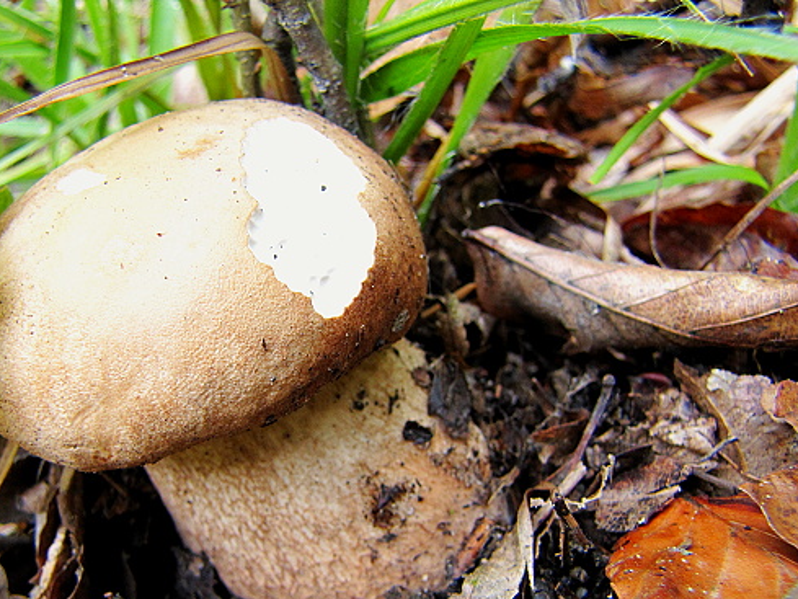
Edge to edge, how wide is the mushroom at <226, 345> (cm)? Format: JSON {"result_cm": 8.3}
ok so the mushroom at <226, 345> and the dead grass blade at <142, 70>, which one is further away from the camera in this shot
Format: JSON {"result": "dead grass blade"}
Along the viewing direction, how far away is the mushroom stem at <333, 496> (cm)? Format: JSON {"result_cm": 15.7}
